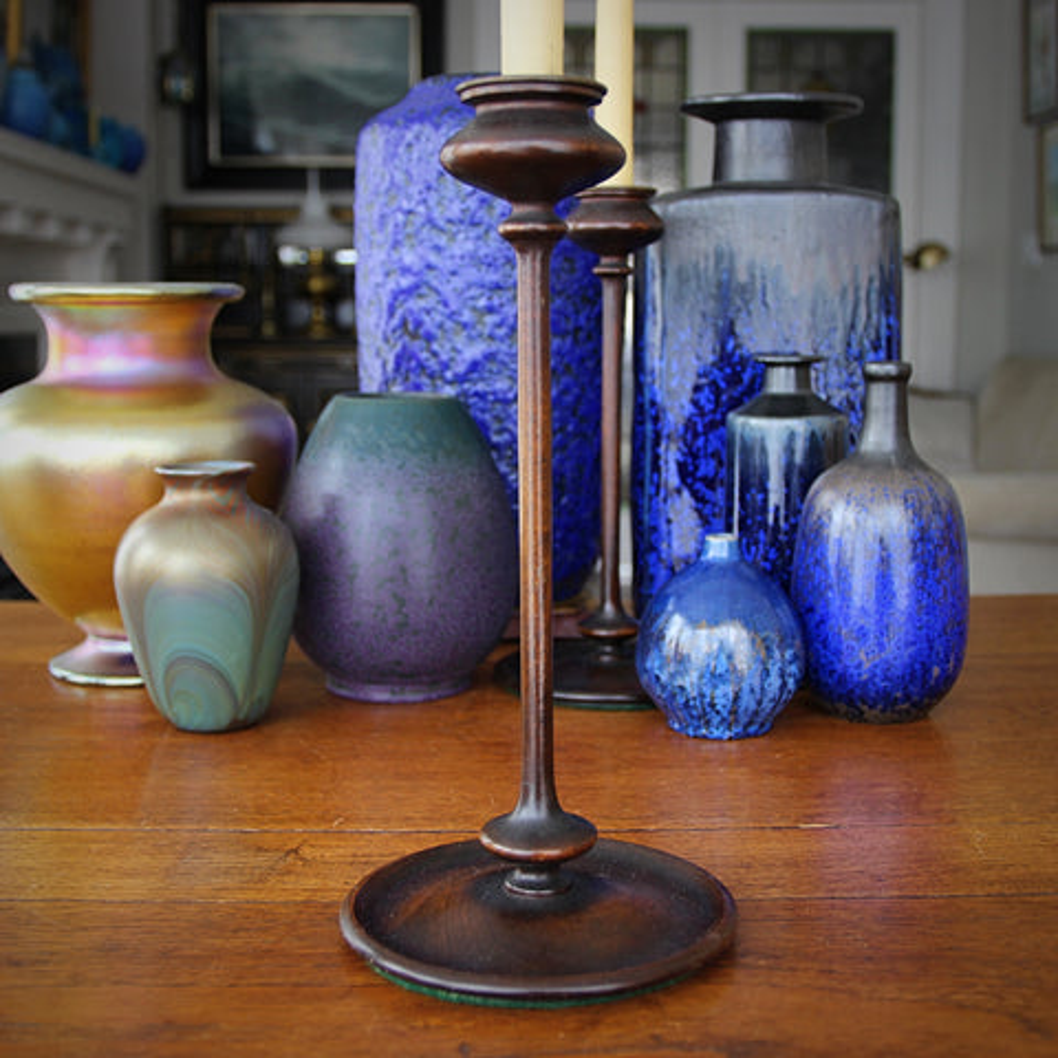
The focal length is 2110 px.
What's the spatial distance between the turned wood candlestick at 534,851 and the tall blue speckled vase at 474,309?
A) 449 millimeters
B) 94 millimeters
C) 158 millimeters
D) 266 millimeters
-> A) 449 millimeters
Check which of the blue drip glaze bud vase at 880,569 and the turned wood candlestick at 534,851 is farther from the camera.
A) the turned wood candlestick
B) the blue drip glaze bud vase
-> B) the blue drip glaze bud vase
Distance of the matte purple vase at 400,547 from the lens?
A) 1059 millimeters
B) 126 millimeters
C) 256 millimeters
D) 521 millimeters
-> A) 1059 millimeters
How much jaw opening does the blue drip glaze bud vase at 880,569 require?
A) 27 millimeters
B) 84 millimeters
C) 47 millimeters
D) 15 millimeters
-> B) 84 millimeters
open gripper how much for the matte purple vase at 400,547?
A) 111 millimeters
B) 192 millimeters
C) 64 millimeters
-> A) 111 millimeters
